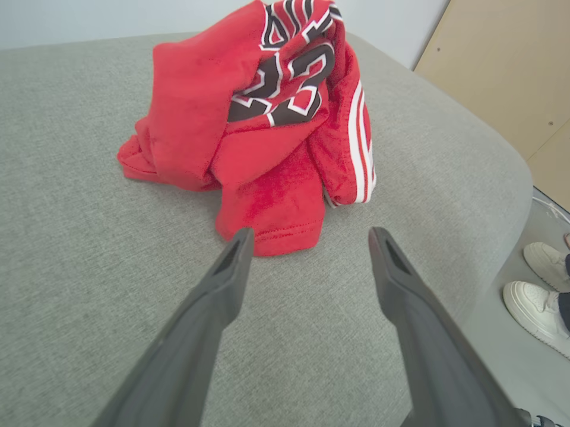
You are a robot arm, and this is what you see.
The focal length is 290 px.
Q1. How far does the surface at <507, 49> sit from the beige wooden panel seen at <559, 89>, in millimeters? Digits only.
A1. 221

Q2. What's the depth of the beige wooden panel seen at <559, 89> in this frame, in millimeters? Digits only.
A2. 862

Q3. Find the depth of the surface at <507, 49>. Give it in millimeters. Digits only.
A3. 917

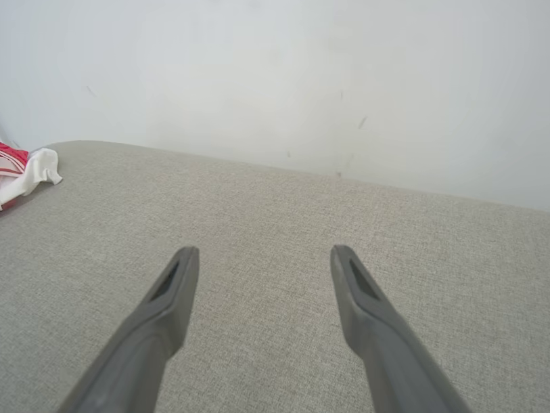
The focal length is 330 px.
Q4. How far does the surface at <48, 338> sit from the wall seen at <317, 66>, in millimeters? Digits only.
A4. 421

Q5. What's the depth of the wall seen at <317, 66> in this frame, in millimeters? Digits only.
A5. 454

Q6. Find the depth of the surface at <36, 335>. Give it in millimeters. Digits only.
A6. 211

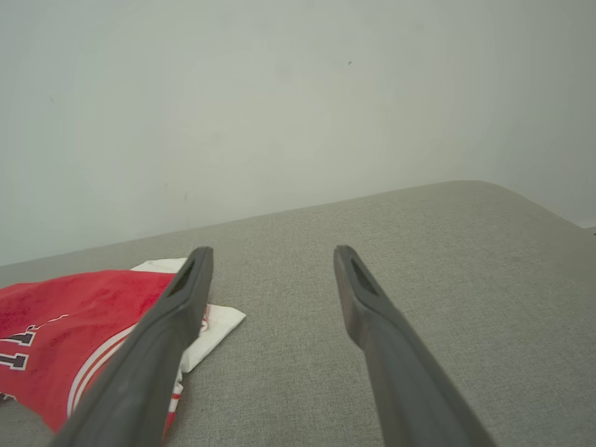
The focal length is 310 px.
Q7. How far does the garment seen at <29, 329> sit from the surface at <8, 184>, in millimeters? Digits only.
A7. 536

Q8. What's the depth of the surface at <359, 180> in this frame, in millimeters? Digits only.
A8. 666

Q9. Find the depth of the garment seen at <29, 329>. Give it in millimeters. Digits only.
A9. 245

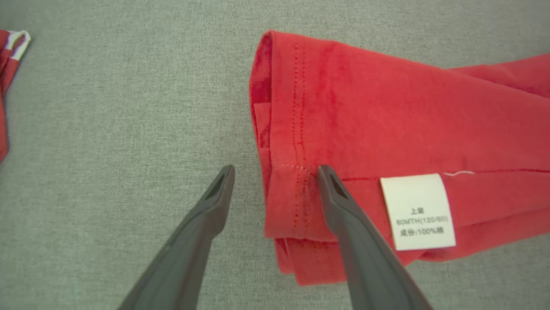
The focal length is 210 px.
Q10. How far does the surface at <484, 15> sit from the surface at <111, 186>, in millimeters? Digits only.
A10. 275

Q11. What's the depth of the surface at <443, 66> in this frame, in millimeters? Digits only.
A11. 131

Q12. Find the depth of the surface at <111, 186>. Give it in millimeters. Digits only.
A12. 119

